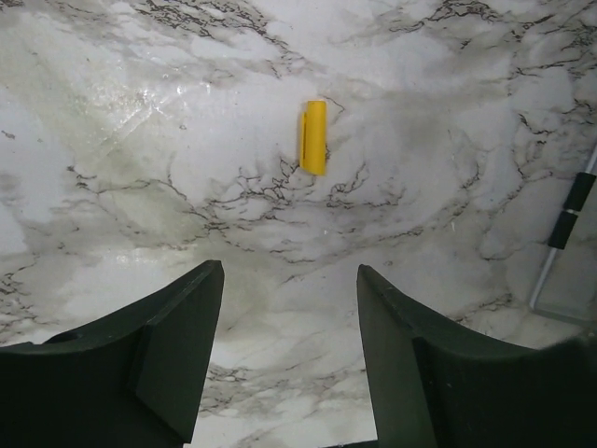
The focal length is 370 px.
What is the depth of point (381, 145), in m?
0.226
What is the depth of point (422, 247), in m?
0.249
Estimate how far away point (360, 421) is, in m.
0.280
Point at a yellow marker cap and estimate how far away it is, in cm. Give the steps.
Position in the image: (313, 120)
Opposite edges: (312, 172), (315, 101)
Span in pixels = √((315 - 312)² + (172 - 101)²) = 71 px
True span ≈ 4.0 cm
Distance from the camera = focal length × true span / span in pixels = 370 × 4.0 / 71 = 20.8 cm
